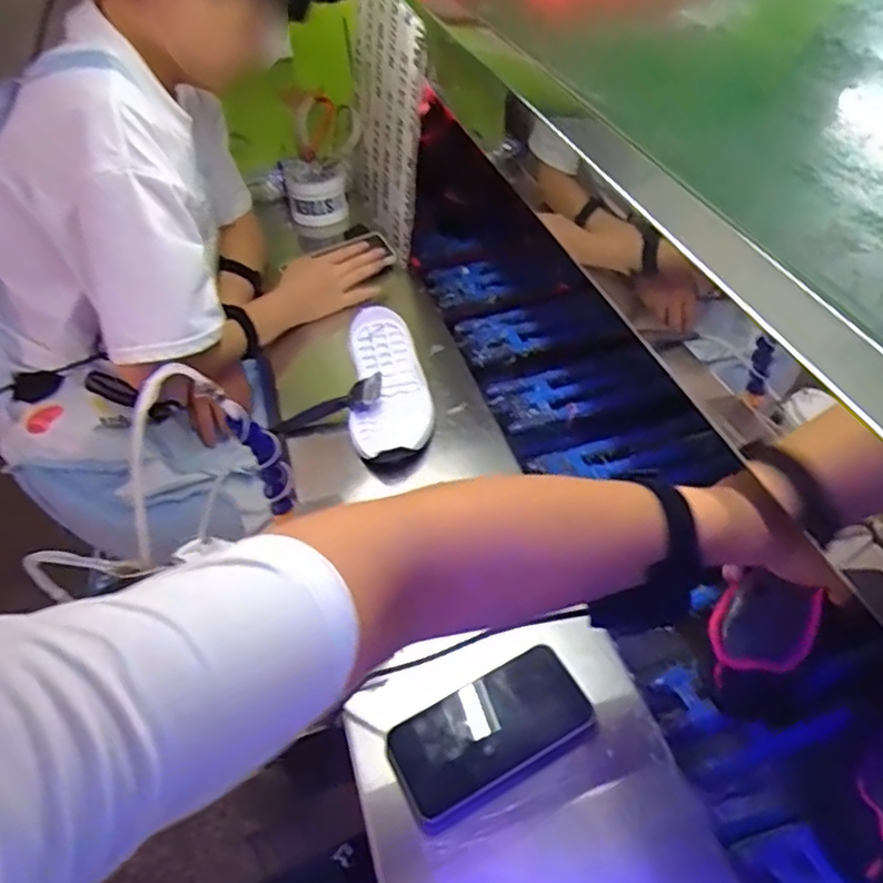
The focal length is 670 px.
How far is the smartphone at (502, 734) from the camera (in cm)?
54.2
